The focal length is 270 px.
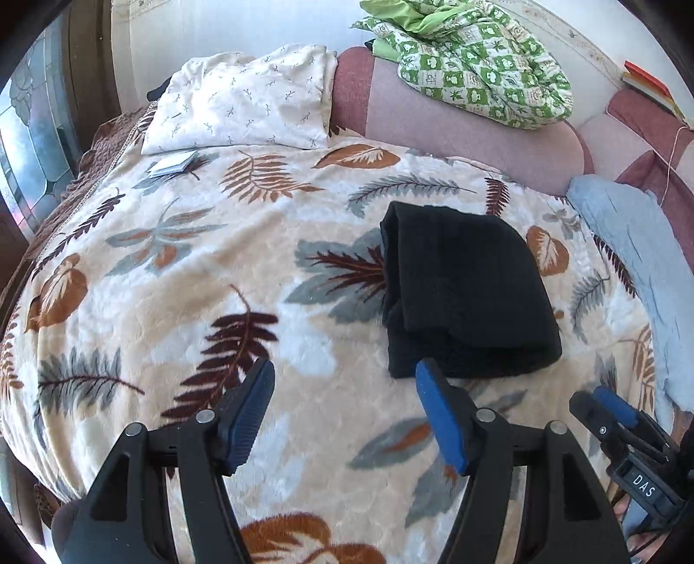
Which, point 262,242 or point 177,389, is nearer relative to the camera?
point 177,389

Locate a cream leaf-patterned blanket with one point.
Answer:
(182, 304)

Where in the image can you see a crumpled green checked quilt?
(473, 61)

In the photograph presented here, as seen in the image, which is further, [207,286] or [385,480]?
[207,286]

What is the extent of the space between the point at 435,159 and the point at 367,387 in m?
0.491

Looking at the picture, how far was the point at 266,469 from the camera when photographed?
152mm

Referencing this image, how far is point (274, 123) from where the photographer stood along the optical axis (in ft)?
1.304

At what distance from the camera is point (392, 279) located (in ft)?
0.756

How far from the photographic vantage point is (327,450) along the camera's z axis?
0.167 meters

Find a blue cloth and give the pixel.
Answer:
(625, 243)

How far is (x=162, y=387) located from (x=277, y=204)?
24.7cm

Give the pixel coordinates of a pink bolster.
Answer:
[469,126]

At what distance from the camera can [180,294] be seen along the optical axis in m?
0.209

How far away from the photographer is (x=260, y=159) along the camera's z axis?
38.6 cm

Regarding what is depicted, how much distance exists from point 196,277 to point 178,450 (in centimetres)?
20.3

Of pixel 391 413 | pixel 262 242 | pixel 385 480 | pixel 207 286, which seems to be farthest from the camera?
pixel 262 242

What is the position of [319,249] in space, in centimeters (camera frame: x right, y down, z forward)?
(-2.8, -4.6, 28.6)

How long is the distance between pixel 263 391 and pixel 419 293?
14.7cm

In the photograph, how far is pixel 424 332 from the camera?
201 millimetres

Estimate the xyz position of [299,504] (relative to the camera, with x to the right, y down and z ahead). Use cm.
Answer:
(-3.2, 14.8, 14.1)

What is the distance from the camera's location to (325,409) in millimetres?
185

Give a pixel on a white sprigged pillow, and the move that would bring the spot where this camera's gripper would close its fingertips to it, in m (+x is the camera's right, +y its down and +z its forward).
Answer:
(247,109), offset (-0.179, -0.369, 0.249)
